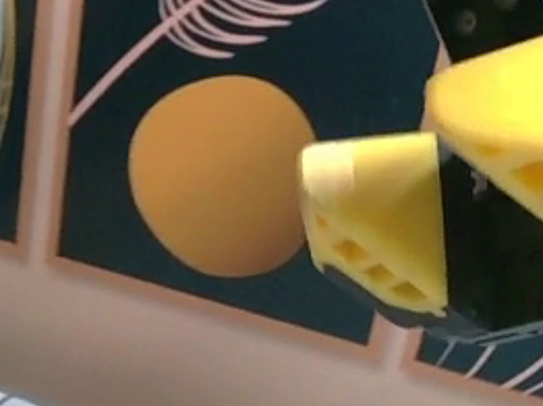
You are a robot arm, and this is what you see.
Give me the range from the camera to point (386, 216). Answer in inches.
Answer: 9.3 in
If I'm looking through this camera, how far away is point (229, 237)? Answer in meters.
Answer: 0.728 m
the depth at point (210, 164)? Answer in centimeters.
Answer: 71.9 cm
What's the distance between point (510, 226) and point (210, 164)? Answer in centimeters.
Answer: 48.2 cm
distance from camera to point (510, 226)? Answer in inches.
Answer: 10.1 in
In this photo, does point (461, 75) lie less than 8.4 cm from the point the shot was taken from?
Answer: No
